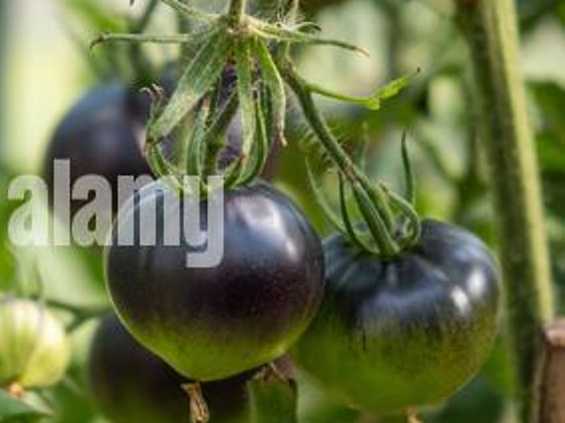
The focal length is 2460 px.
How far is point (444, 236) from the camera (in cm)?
69.3
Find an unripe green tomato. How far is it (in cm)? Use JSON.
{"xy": [12, 344], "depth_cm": 75.2}
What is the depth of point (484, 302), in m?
0.686
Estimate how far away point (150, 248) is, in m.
0.642
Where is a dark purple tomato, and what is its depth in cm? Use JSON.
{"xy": [214, 286], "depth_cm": 64.1}
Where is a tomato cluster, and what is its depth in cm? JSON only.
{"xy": [266, 298], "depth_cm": 64.1}
